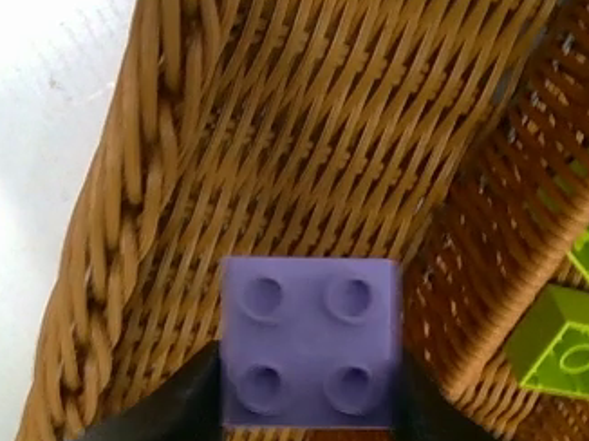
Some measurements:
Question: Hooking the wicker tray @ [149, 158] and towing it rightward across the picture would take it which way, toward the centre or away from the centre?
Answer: toward the centre

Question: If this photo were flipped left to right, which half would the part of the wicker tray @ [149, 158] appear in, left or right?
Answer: right

